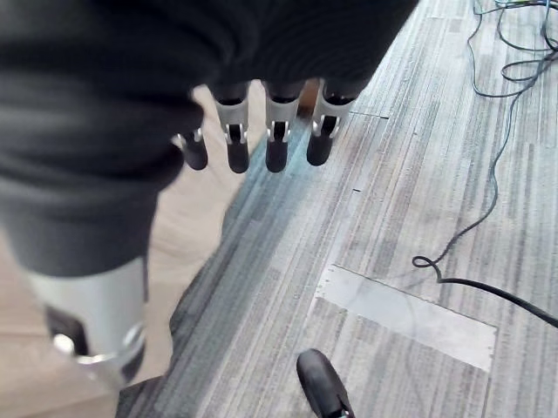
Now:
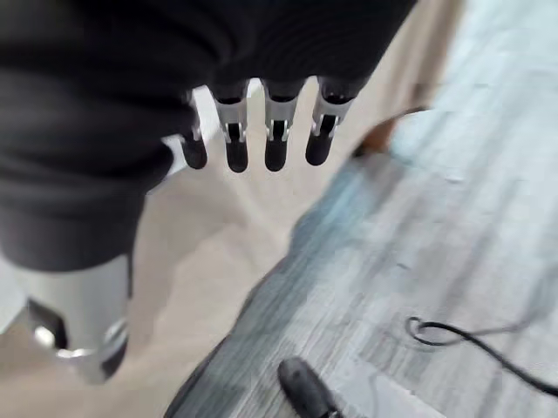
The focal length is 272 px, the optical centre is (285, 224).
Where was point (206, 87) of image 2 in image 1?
on the gripper
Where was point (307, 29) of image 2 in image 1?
on the gripper
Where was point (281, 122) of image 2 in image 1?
on the gripper
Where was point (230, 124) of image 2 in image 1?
on the gripper
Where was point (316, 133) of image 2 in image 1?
on the gripper
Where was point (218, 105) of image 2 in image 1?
on the gripper
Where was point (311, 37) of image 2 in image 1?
on the gripper
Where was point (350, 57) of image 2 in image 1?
on the gripper
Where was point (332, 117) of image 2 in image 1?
on the gripper
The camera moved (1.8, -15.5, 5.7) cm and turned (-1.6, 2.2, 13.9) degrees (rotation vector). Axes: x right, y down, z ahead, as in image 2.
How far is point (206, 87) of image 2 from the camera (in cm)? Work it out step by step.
In image 1: it moves with the camera, so can't triangulate
Estimated depth ~ 9.9 cm
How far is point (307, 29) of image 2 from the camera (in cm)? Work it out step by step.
In image 1: it moves with the camera, so can't triangulate
Estimated depth ~ 5.6 cm
